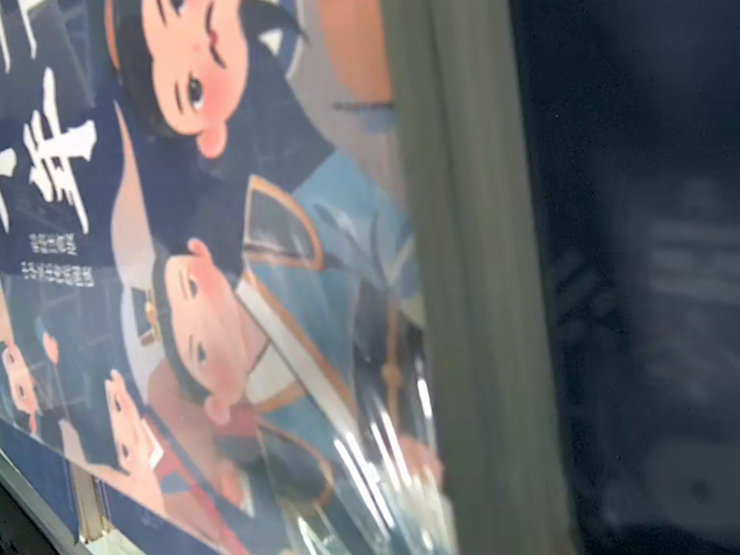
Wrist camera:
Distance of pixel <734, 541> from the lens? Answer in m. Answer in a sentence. It's roughly 0.082 metres from the lens.
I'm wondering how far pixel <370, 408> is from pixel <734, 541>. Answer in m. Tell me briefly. approx 0.043 metres
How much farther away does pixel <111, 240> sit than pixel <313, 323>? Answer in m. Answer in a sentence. It's 0.033 metres farther away.
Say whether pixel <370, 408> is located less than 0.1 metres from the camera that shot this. yes
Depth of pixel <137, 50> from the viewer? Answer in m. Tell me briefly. About 0.095 metres.
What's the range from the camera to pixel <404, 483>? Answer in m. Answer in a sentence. I'd say 0.078 metres.
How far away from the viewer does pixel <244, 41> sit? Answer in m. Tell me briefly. Depth: 0.077 metres.
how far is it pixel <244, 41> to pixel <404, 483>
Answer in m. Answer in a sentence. I get 0.054 metres.
